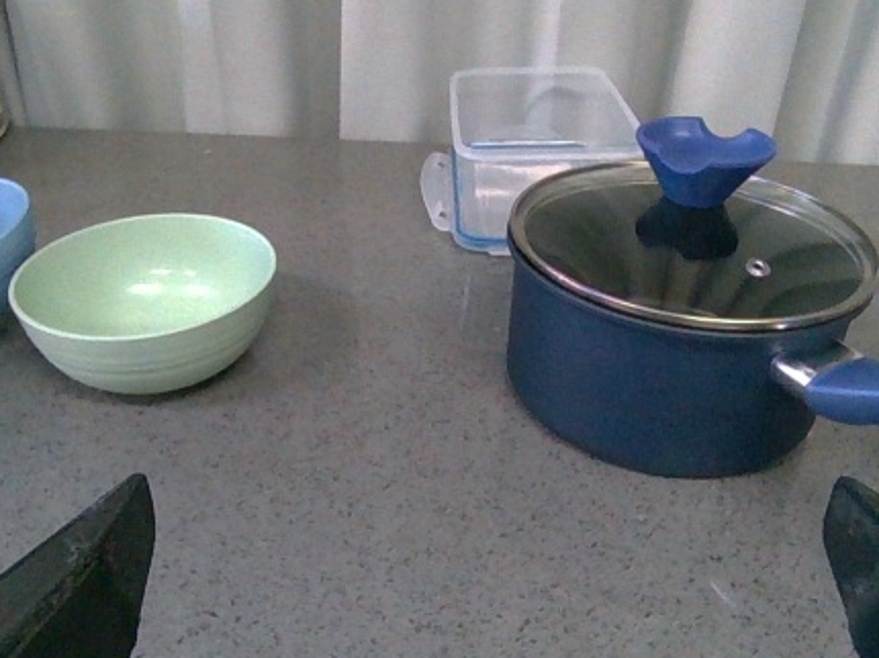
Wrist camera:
1. Distance from the jaw tips to the green bowl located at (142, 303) along the approach axis?
A: 34.5 cm
B: 21.6 cm
A: 34.5 cm
